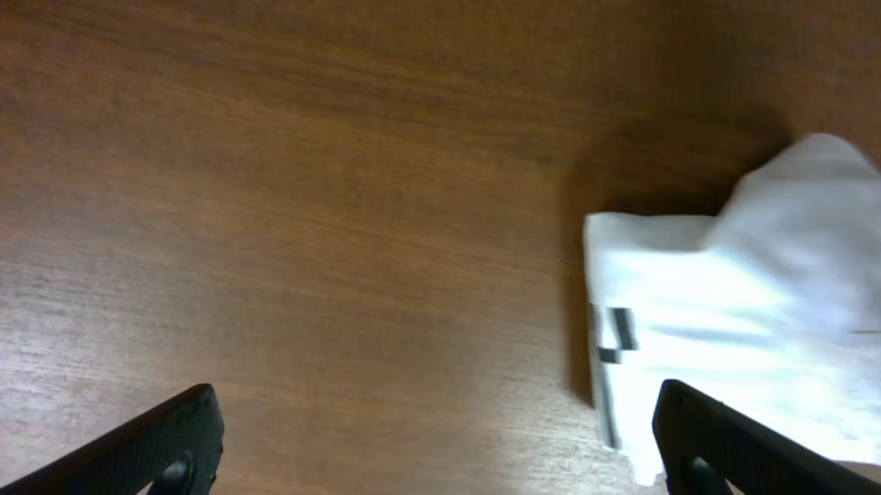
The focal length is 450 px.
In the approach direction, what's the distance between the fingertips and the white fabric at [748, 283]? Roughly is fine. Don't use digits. twelve centimetres
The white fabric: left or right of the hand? right
